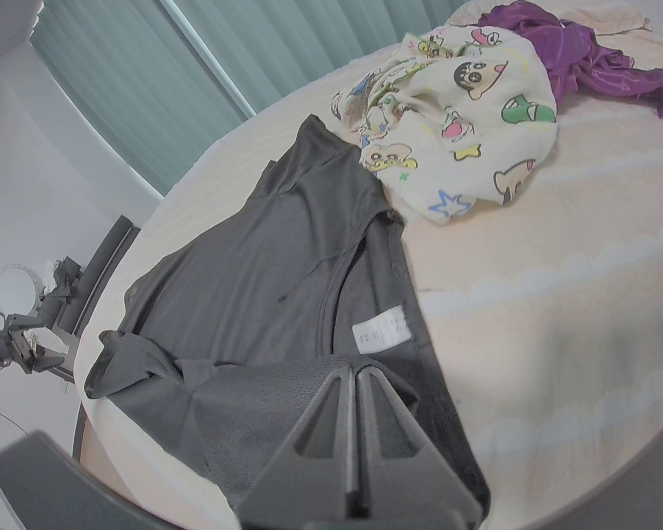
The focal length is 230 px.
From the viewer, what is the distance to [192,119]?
4.754 ft

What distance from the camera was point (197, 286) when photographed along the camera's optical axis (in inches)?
11.10

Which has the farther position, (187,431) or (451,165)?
(187,431)

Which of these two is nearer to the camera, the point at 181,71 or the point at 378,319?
the point at 378,319

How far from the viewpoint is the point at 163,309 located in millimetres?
310

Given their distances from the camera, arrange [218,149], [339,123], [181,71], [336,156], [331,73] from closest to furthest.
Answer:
[336,156] < [339,123] < [331,73] < [218,149] < [181,71]

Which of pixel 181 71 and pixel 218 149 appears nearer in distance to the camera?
pixel 218 149

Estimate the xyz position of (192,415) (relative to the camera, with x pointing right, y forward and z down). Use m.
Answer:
(-0.119, 0.160, 0.128)

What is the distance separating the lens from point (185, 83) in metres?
1.199

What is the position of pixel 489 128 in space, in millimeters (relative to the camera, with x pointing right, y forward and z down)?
(130, 145, -113)

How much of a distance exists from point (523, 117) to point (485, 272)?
131 mm

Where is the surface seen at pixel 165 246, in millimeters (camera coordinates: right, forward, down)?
(-407, 495, -39)

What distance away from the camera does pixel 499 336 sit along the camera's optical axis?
0.327ft

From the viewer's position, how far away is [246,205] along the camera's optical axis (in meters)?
0.326

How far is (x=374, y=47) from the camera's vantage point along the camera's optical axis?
0.961 metres

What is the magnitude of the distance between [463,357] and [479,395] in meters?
0.021

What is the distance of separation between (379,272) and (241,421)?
0.457 ft

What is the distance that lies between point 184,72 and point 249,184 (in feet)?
5.400

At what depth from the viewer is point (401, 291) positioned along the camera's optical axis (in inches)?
5.42

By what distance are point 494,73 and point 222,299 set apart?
335 millimetres

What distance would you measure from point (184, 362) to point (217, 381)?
0.252 feet

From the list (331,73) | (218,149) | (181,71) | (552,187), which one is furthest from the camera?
(181,71)

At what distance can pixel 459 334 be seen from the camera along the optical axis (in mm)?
112
